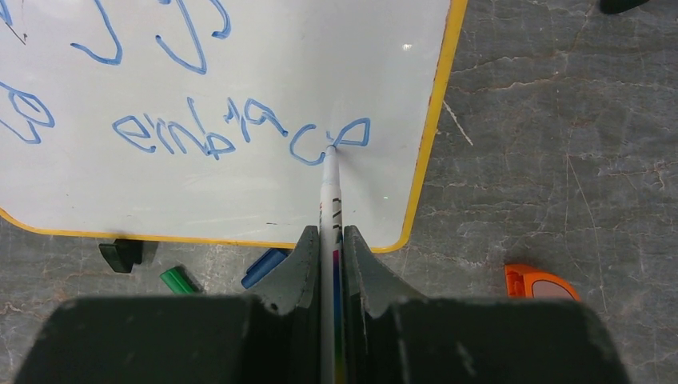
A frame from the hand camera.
The depth of the spot at pixel (337, 279) is 100 mm.
The depth of the spot at pixel (472, 219) is 272 mm.
The depth of the spot at pixel (401, 258) is 274 mm.
The depth of the spot at pixel (114, 122) is 181 mm.
The depth of the spot at pixel (151, 97) is 167 mm.
The depth of the spot at pixel (667, 282) is 265 mm.
The spot at pixel (225, 88) has a depth from the camera of 161 mm.
